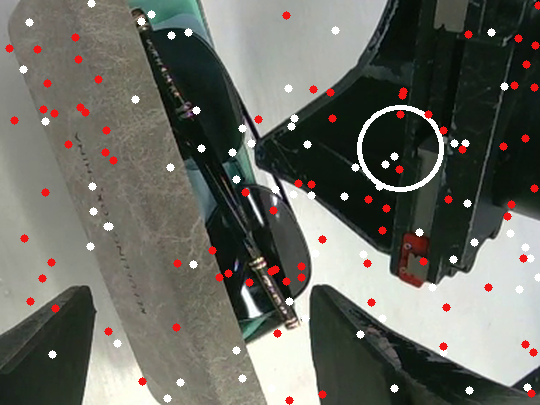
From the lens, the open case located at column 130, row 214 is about 16.6 cm away.
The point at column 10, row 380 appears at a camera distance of 8.0 cm.
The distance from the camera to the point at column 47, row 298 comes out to 21.6 cm.
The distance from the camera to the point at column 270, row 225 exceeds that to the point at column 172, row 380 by 4.0 cm.
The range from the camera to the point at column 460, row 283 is 35.9 cm.
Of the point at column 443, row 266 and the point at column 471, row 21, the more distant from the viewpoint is the point at column 443, row 266.
